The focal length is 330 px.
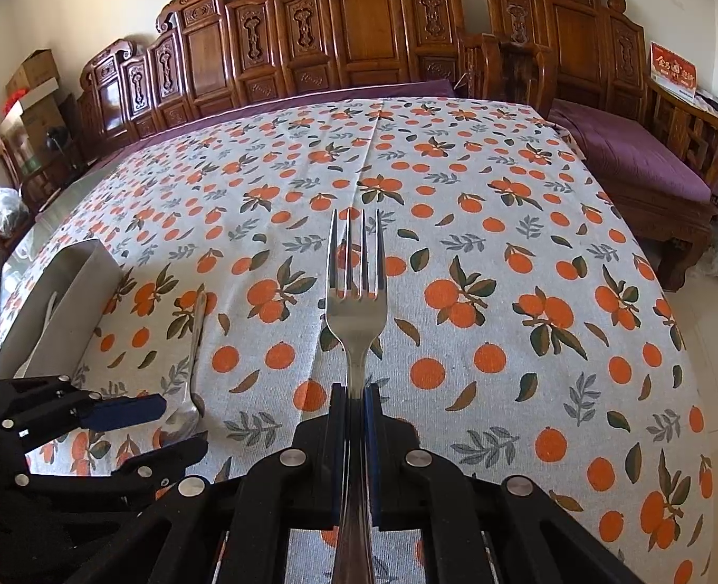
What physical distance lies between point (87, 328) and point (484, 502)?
0.359 meters

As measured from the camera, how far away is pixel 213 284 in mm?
268

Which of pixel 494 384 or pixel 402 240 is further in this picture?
pixel 402 240

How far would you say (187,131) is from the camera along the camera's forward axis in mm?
1087

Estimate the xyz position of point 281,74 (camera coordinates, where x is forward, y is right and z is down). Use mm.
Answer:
(1075, -306, -887)

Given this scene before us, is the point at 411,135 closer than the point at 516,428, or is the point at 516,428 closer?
the point at 516,428

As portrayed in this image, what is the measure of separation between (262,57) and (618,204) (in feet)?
4.401

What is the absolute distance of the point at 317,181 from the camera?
35.7 centimetres

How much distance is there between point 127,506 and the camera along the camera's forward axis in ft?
0.281

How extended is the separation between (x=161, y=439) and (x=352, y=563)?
0.173 metres

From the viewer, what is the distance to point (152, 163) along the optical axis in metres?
0.560

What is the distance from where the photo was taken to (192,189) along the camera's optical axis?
1.348 ft

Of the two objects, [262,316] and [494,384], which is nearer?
[494,384]

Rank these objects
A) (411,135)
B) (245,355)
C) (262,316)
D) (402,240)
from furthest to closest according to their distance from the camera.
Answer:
(411,135), (402,240), (262,316), (245,355)

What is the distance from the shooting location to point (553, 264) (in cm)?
23.4

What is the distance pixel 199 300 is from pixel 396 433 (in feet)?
0.737

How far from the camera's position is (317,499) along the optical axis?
0.064m

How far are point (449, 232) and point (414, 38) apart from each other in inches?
43.48

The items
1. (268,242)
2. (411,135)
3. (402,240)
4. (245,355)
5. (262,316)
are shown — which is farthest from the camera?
(411,135)

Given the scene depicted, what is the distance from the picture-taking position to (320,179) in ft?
1.181

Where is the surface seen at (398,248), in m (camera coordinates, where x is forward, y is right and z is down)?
(0.264, 0.032, -0.035)

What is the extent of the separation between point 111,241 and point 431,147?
1.530ft

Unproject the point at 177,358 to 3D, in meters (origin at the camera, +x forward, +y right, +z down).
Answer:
(0.219, -0.140, 0.049)
